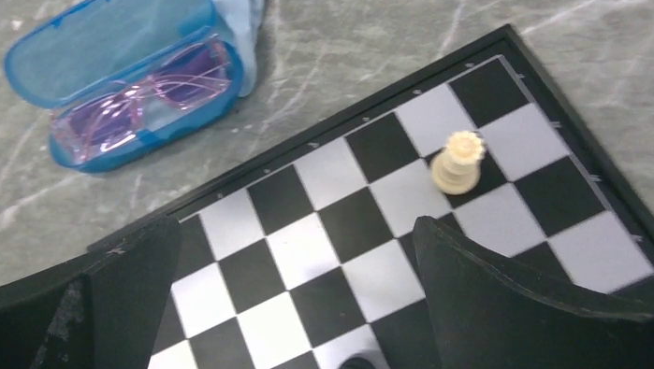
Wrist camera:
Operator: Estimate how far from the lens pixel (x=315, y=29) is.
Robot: approx. 11.8 inches
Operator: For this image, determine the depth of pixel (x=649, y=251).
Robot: approx. 8.3 inches
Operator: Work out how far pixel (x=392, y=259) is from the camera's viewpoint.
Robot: approx. 9.2 inches
